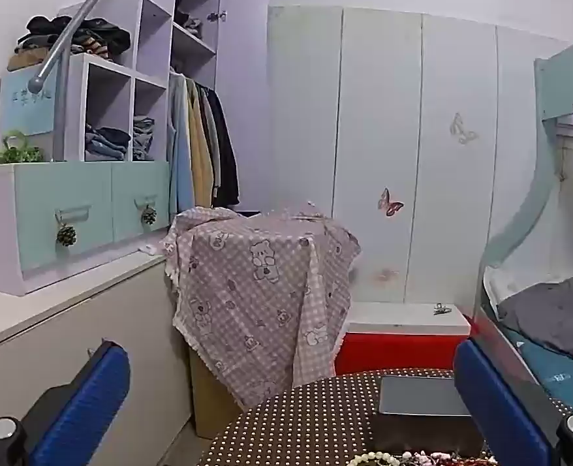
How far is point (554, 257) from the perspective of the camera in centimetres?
174.9

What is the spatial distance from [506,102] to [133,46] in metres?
1.67

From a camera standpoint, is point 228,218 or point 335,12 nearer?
point 228,218

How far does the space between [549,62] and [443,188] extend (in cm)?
84.0

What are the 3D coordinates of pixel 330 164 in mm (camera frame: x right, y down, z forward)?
(210, -329, 1898)

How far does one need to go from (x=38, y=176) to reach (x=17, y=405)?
49.6 centimetres

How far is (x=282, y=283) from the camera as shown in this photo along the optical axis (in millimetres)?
1246

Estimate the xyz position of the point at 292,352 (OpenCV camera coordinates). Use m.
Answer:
(0.019, 0.380, 1.243)

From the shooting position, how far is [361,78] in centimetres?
180.7

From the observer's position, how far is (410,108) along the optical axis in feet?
5.88

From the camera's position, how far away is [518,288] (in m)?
1.65

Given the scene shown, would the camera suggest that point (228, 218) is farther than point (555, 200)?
No

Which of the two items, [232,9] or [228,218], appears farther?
[232,9]

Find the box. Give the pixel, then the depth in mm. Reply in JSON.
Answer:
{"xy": [427, 417], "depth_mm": 413}

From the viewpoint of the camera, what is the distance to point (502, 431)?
3.05 inches

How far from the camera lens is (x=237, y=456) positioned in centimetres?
43.4

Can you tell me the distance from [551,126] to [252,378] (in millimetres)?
1787

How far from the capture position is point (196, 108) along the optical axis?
1487 mm
